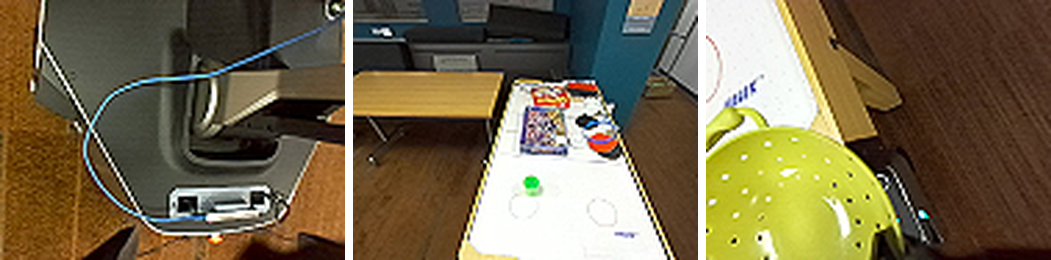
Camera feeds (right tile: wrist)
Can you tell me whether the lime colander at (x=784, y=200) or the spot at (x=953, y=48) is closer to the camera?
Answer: the lime colander at (x=784, y=200)
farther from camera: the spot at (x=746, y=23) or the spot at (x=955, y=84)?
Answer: the spot at (x=955, y=84)
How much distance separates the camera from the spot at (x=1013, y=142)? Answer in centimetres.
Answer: approximately 93.2 centimeters
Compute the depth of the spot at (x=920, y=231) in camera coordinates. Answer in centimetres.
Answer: approximately 76.3 centimeters
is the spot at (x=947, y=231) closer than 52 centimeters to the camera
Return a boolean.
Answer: false
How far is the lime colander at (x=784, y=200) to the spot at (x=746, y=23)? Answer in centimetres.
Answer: approximately 30.2 centimeters
